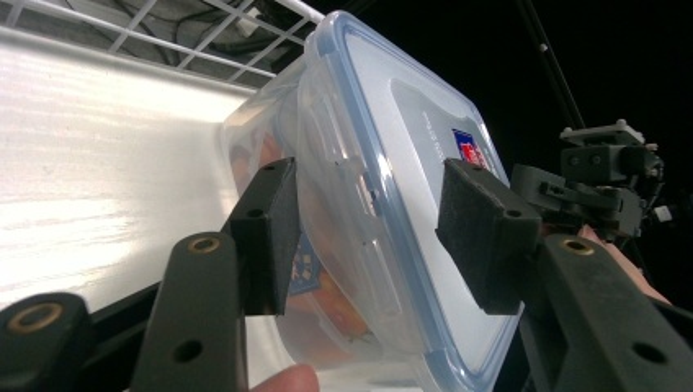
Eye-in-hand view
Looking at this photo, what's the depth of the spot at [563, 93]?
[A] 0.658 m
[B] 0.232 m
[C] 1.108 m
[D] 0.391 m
C
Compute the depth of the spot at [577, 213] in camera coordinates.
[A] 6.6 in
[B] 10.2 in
B
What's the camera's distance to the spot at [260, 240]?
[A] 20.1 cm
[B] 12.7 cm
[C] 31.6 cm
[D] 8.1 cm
D
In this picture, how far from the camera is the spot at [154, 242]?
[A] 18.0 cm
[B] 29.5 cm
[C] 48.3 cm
B
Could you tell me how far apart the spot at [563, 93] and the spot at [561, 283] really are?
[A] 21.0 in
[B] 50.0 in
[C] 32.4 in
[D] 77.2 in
B
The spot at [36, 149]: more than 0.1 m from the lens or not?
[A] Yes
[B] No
A
